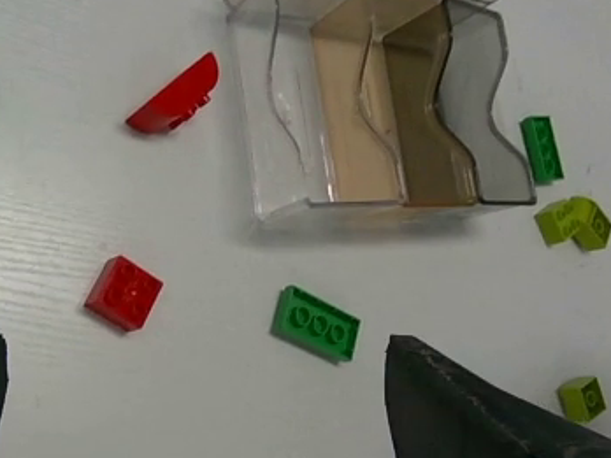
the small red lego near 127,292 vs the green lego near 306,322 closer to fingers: the small red lego
